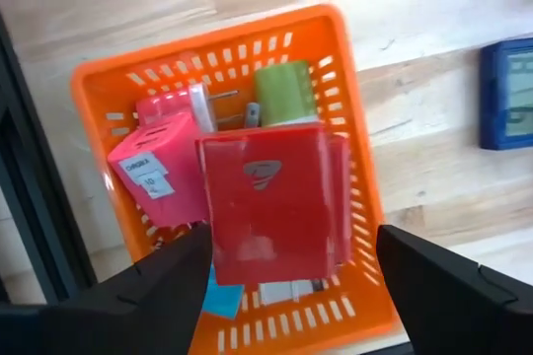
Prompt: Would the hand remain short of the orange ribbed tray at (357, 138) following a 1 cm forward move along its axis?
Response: Yes.

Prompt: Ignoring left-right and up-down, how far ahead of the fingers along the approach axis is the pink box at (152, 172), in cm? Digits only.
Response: 2.0

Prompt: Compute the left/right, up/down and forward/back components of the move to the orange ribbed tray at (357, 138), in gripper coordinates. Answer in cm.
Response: 2.7 right; 2.7 up; 3.3 forward

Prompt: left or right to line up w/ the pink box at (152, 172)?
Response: left

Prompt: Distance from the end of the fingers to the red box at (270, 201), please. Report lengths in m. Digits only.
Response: 0.015

